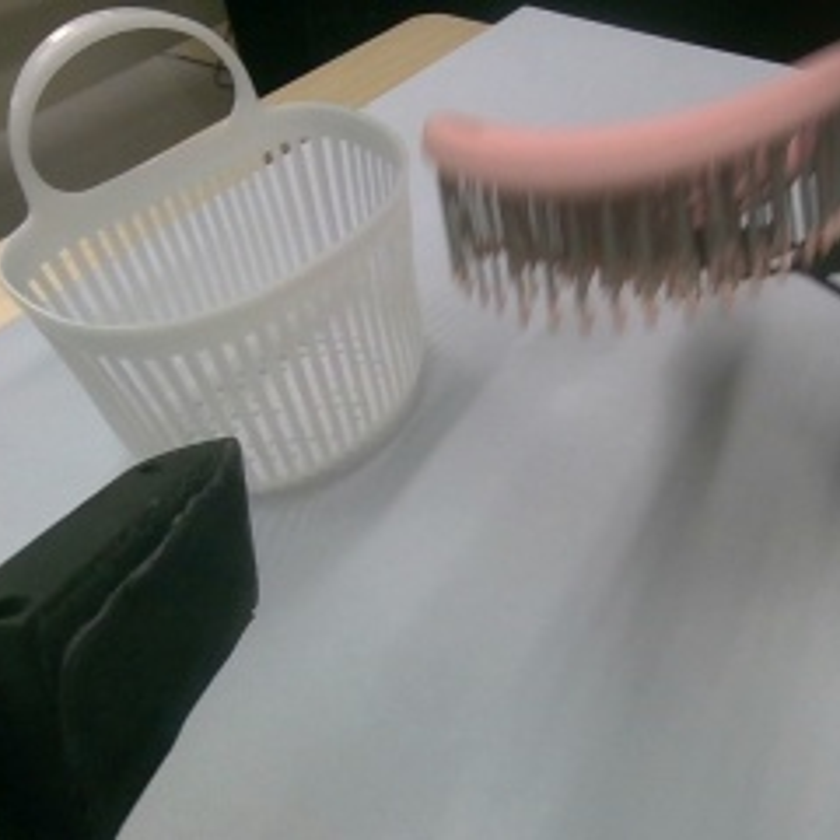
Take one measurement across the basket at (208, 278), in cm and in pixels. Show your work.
Real span ≈ 12.7 cm
Edge pixels: (9, 240), (411, 260)
Span in the image = √((411 − 9)² + (260 − 240)²) = 402 px
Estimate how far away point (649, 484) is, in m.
0.292
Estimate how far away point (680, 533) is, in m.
0.278
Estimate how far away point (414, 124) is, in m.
0.479
